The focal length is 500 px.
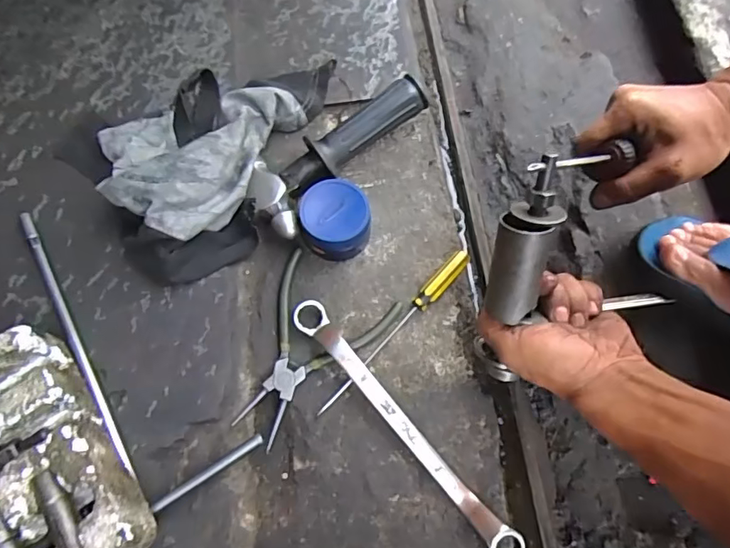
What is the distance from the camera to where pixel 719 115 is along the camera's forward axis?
14.23 inches

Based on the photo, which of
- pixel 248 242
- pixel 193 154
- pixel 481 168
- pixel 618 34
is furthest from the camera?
pixel 618 34

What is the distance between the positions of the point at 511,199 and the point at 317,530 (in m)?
0.352

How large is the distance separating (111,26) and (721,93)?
0.590 meters

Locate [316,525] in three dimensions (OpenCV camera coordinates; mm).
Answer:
(-38, 195, 391)

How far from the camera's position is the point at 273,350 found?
437 mm

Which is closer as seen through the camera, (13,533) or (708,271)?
(13,533)

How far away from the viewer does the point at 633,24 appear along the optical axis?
0.630 meters

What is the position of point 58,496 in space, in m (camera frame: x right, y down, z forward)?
(-0.208, 0.151, 0.342)

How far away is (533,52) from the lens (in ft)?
1.855

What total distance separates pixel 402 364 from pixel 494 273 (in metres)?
0.119

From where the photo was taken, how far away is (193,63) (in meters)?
0.531

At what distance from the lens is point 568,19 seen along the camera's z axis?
0.620 m

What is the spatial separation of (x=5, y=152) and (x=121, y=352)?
0.256 meters

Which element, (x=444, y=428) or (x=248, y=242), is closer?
(x=444, y=428)

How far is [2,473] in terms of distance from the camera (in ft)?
1.137

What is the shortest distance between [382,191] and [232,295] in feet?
0.561

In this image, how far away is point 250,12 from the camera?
0.563 meters

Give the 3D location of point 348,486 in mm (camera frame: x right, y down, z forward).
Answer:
(-14, 169, 401)

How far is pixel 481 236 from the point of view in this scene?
19.37 inches

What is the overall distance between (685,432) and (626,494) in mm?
160

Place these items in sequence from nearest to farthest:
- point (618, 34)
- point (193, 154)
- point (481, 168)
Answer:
1. point (193, 154)
2. point (481, 168)
3. point (618, 34)

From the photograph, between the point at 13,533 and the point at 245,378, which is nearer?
the point at 13,533
